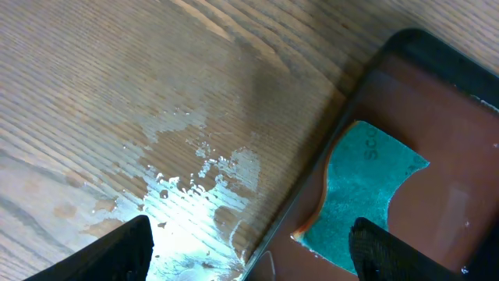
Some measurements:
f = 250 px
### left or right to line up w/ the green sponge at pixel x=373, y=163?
right

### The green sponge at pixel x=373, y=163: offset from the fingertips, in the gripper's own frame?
3.9 in right, 1.4 in down and 4.2 in forward

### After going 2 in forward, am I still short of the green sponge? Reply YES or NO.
YES

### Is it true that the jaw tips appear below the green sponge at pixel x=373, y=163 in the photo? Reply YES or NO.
YES

